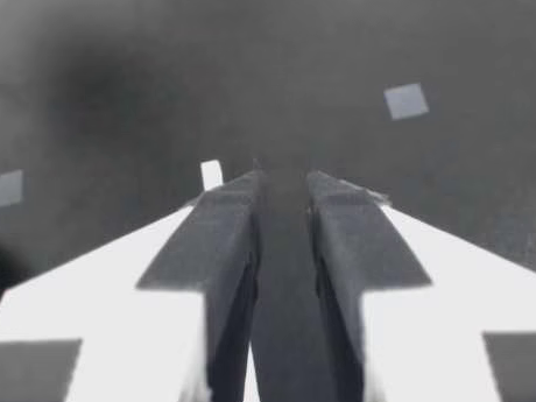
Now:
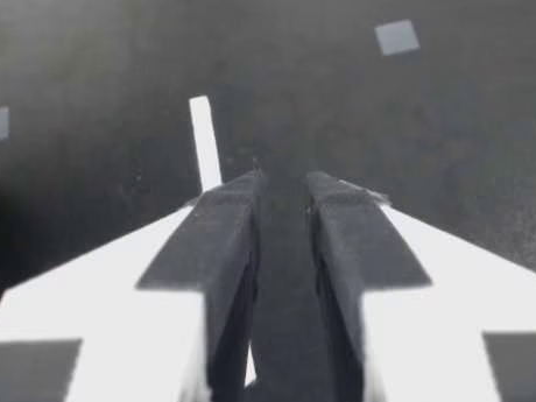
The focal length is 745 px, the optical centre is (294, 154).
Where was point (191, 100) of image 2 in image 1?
[203, 164]
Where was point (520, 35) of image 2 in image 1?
[528, 99]
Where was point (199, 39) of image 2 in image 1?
[210, 102]
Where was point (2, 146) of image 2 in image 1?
[16, 210]
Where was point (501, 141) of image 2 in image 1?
[510, 207]
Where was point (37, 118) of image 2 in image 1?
[50, 182]
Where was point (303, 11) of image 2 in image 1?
[313, 74]
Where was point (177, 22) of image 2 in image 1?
[188, 85]
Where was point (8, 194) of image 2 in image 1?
[21, 259]
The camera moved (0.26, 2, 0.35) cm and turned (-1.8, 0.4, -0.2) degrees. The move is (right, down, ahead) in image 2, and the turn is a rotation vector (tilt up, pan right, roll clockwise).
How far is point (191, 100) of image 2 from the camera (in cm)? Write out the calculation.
In image 1: (203, 164)
Lens distortion: small
Corrected for the turn = (203, 164) rotated by (1.8, -0.4, 0.2) degrees = (198, 140)
Disparity in y = 140 − 100 = 40 px
Pixels from centre = 140 − 154 = -14 px
Depth = (focal length × move down − pixels from centre × move ahead) / disparity = (745 × 2 − (-14) × 0.35) / 40 = (1490 − (-4.9)) / 40 = 1494.9 / 40 = 37.4 cm
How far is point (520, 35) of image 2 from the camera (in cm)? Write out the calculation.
In image 1: (528, 99)
Lens distortion: small
Corrected for the turn = (528, 99) rotated by (1.8, -0.4, 0.2) degrees = (523, 76)
Disparity in y = 76 − 35 = 41 px
Pixels from centre = 76 − 154 = -78 px
Depth = (focal length × move down − pixels from centre × move ahead) / disparity = (745 × 2 − (-78) × 0.35) / 41 = (1490 − (-27.3)) / 41 = 1517.3 / 41 = 37.0 cm
